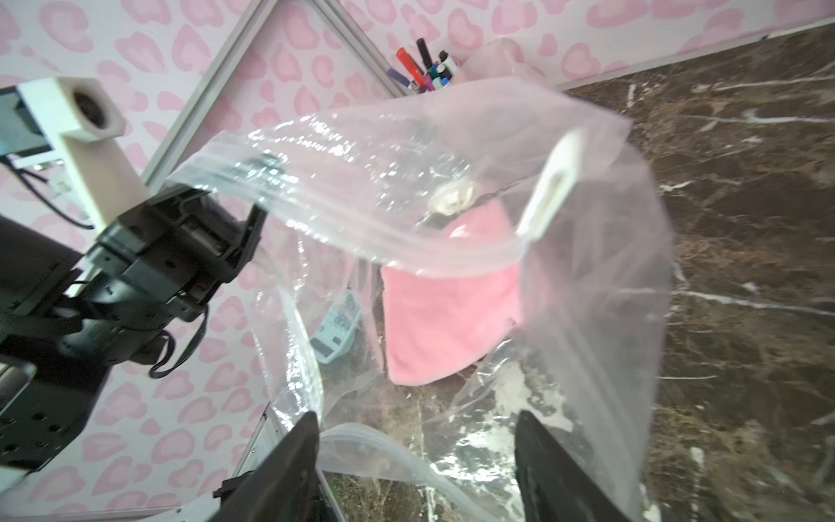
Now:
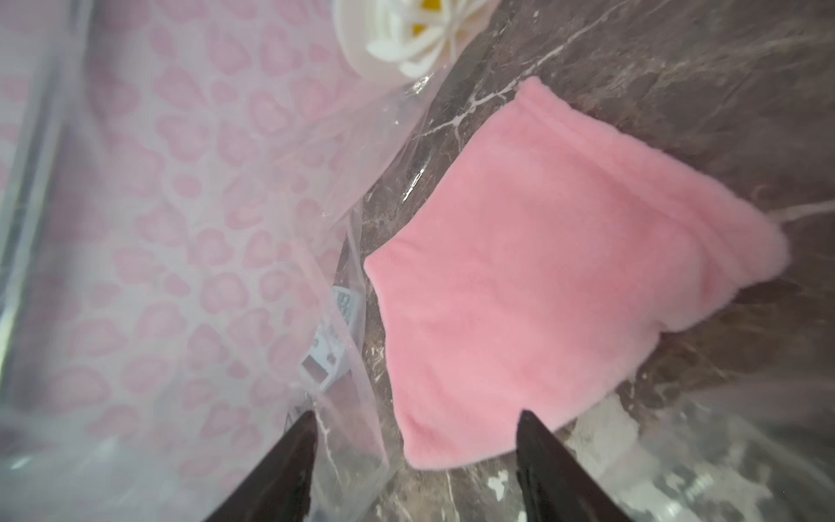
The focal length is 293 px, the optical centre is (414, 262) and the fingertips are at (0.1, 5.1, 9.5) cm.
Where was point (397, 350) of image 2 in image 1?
[394, 322]
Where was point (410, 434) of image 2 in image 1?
[394, 364]
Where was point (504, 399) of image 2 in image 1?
[446, 349]
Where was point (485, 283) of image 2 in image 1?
[449, 293]
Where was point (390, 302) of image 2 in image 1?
[394, 296]
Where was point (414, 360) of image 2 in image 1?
[403, 327]
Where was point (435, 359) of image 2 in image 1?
[415, 327]
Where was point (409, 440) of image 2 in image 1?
[392, 367]
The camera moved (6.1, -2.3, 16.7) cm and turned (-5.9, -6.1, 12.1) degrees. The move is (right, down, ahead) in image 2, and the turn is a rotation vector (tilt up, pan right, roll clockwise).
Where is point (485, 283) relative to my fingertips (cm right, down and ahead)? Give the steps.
In image 1: (449, 293)
Lens distortion: small, but non-square pixels can throw off triangulation
Depth ≈ 21.9 cm
Right of the camera = (x - centre x) * depth / focal length = (485 - 414) * 21.9 / 293 = 5.3 cm
Down from the camera = (y - centre y) * depth / focal length = (283 - 262) * 21.9 / 293 = 1.6 cm
From the fingertips = (right, down, depth) - fingertips = (5.3, 1.6, 21.9) - (0.1, 5.1, 9.5) = (5.2, -3.5, 12.4) cm
Would closing now pinch that exact spot? no
